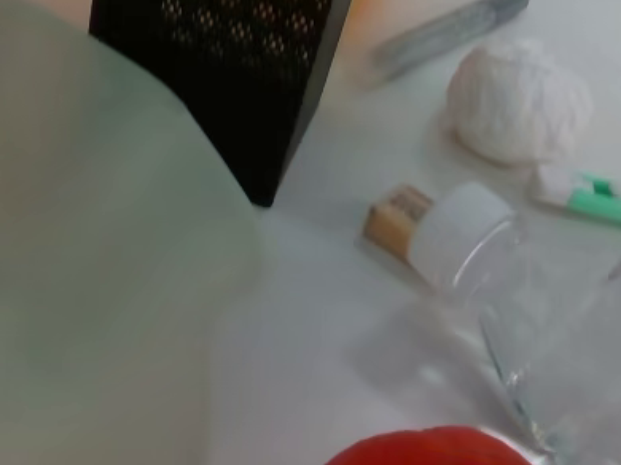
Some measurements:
After a left-right mirror of this image, would the white cap @ (x=446, y=241) sit in the left or right half? left
If the white cap @ (x=446, y=241) must end up exactly halfway across the photo, which way does it travel, left or right? left
